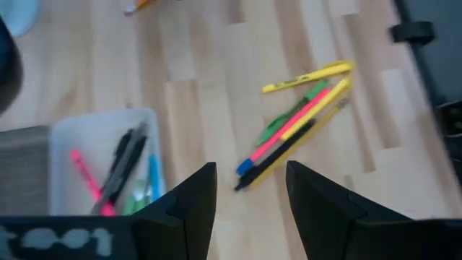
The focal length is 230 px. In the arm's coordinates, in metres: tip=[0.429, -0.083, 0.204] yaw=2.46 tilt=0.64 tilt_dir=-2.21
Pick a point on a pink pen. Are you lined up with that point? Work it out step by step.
Pink pen: at (84, 170)
Where the gripper would land if it went straight down: (246, 191)
Gap right in the image: about -0.210 m
Gap up in the image: about 0.025 m
Image right, in the arm's axes = (cos(yaw), sin(yaw)) = (cos(2.46), sin(2.46)) = (-0.777, 0.630)
Image up, in the arm's axes = (-sin(yaw), cos(yaw)) = (-0.630, -0.777)
Move = gap right * image right + gap up * image up = -0.210 * (-0.777, 0.630) + 0.025 * (-0.630, -0.777) = (0.147, -0.152) m
Goal = tip + move = (0.429, -0.083) + (0.147, -0.152) = (0.576, -0.235) m
Distance to move = sqrt(0.147^2 + (-0.152)^2) = 0.211 m
Lined up (within 0.02 m)? 0.211 >= 0.02, so no
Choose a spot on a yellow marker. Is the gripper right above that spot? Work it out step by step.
Yellow marker: at (339, 67)
Where the gripper would land if it went straight down: (246, 191)
Gap right in the image: about 0.135 m
Gap up in the image: about 0.170 m
Image right, in the arm's axes = (cos(yaw), sin(yaw)) = (cos(2.46), sin(2.46)) = (-0.777, 0.630)
Image up, in the arm's axes = (-sin(yaw), cos(yaw)) = (-0.630, -0.777)
Move = gap right * image right + gap up * image up = 0.135 * (-0.777, 0.630) + 0.170 * (-0.630, -0.777) = (-0.212, -0.047) m
Goal = tip + move = (0.429, -0.083) + (-0.212, -0.047) = (0.217, -0.130) m
Distance to move = sqrt((-0.212)^2 + (-0.047)^2) = 0.217 m
Lined up (within 0.02 m)? 0.217 >= 0.02, so no
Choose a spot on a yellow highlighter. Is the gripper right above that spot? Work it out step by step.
Yellow highlighter: at (333, 97)
Where the gripper would land if it went straight down: (246, 191)
Gap right in the image: about 0.123 m
Gap up in the image: about 0.127 m
Image right, in the arm's axes = (cos(yaw), sin(yaw)) = (cos(2.46), sin(2.46)) = (-0.777, 0.630)
Image up, in the arm's axes = (-sin(yaw), cos(yaw)) = (-0.630, -0.777)
Move = gap right * image right + gap up * image up = 0.123 * (-0.777, 0.630) + 0.127 * (-0.630, -0.777) = (-0.176, -0.021) m
Goal = tip + move = (0.429, -0.083) + (-0.176, -0.021) = (0.253, -0.104) m
Distance to move = sqrt((-0.176)^2 + (-0.021)^2) = 0.177 m
Lined up (within 0.02 m)? 0.177 >= 0.02, so no
